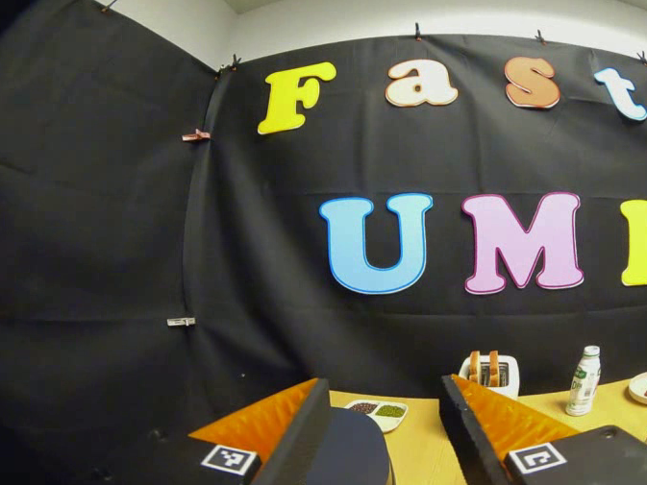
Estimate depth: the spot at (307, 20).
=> That's 112.6cm.
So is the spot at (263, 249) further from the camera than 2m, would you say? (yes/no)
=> no
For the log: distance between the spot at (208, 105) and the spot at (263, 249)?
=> It's about 74.5cm.
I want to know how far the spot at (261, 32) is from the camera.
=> The depth is 125.0cm.
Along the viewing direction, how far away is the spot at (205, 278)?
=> Roughly 104.7cm from the viewpoint.
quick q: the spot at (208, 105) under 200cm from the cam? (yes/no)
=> yes
